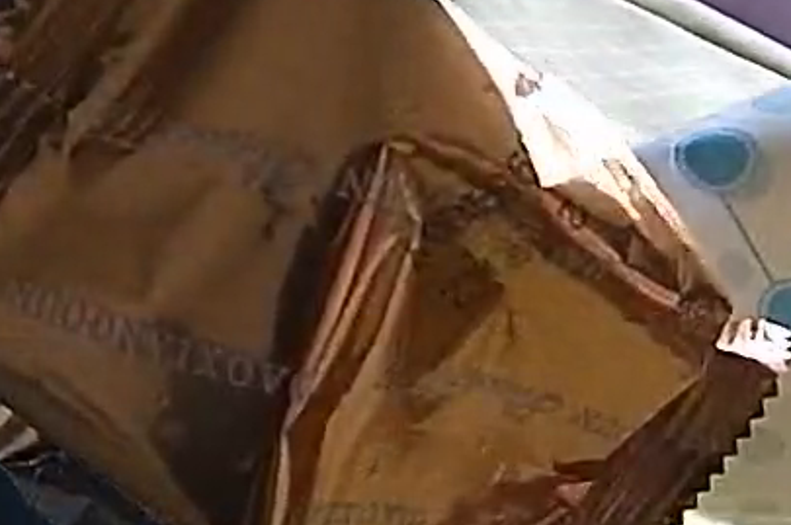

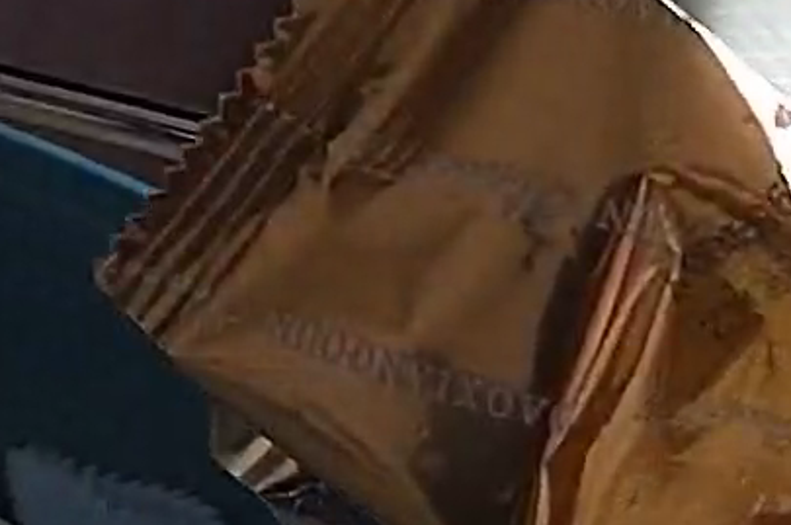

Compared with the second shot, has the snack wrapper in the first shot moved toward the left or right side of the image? Left
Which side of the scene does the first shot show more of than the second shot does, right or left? Right
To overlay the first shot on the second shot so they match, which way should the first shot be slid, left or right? Right
